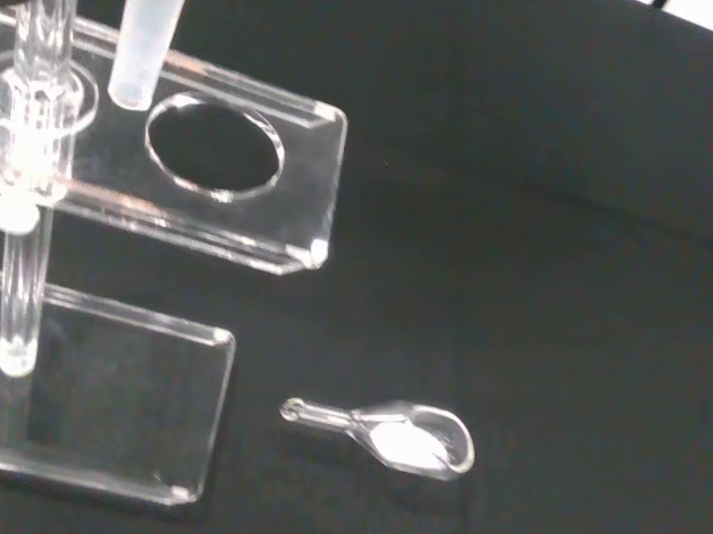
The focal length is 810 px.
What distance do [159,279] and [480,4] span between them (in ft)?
1.482

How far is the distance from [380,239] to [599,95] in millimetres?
318

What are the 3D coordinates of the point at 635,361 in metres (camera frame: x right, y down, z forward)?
(0.189, 0.064, 0.552)

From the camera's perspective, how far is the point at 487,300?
53.5 cm

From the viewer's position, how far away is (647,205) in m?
0.663

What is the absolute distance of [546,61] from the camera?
0.736 metres

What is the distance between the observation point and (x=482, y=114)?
2.143 feet

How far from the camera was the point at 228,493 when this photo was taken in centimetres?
39.7

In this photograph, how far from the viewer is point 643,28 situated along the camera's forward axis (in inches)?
32.96

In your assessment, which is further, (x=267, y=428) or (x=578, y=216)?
(x=578, y=216)

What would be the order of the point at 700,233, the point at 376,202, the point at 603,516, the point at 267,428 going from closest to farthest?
1. the point at 267,428
2. the point at 603,516
3. the point at 376,202
4. the point at 700,233

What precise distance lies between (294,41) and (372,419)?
32.2 centimetres

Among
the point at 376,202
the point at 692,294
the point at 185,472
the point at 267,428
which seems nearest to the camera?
the point at 185,472

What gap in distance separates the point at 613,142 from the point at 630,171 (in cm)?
3.4

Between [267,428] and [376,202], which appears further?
[376,202]

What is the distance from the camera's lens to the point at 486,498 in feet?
1.469

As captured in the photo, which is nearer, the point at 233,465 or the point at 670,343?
the point at 233,465

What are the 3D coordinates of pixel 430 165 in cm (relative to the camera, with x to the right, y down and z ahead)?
(5.5, -7.5, 59.3)

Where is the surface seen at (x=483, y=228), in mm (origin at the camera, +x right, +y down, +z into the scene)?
(90, -28, 575)

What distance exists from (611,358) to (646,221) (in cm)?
15.5

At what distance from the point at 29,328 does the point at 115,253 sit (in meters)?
0.091

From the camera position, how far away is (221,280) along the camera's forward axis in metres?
0.468

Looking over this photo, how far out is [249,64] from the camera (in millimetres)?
588
